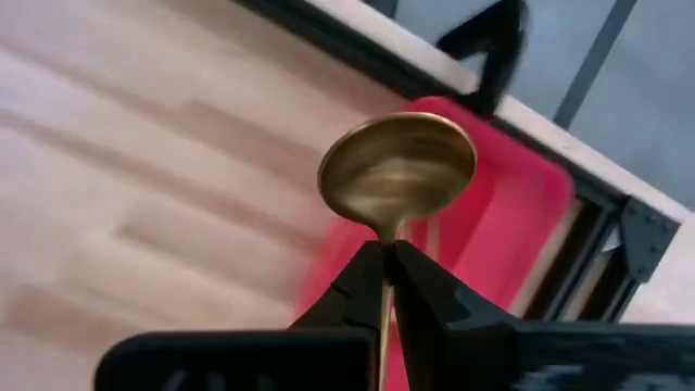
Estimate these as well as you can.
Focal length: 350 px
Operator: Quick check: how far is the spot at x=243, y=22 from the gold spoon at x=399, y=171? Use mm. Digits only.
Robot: 210
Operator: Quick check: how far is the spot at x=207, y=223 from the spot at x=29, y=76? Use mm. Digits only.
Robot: 149
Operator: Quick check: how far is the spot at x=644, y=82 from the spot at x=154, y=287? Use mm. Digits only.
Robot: 499
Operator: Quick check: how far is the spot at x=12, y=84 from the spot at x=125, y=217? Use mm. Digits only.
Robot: 110
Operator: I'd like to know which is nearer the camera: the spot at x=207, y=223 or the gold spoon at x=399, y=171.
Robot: gold spoon at x=399, y=171
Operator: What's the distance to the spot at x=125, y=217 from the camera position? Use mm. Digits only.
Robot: 256
